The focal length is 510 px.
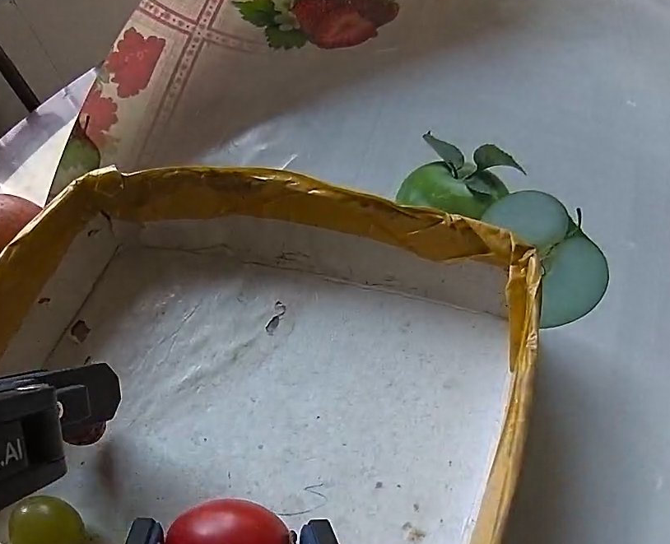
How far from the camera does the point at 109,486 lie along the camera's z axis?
5.94 inches

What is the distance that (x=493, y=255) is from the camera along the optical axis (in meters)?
0.157

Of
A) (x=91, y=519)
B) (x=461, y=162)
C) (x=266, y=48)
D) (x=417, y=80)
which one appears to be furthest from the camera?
(x=266, y=48)

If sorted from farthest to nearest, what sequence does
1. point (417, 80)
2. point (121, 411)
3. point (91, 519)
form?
1. point (417, 80)
2. point (121, 411)
3. point (91, 519)

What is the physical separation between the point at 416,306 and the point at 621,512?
0.328 feet

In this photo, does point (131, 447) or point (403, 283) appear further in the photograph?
point (403, 283)

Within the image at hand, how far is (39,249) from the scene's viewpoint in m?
0.182

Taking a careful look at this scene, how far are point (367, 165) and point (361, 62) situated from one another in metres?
0.074

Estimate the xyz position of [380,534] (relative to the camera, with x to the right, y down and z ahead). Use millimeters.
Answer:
(16, 74, 132)

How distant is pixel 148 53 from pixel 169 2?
3.3cm

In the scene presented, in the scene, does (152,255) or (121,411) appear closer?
(121,411)

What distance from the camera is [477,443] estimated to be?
14.7 cm

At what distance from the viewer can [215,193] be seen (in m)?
0.189

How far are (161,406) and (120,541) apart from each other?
0.051 m

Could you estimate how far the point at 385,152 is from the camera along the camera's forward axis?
22.5cm

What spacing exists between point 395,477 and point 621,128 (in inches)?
7.49

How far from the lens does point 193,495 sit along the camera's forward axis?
0.147 m

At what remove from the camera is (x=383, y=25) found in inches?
10.59

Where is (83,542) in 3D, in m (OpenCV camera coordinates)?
(-0.084, 0.089, 0.137)

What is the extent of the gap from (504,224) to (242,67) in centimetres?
16.7

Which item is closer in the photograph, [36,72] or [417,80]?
[417,80]

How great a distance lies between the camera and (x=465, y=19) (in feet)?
0.856

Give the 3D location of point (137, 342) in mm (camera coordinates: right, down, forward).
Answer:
(-77, 26, 188)
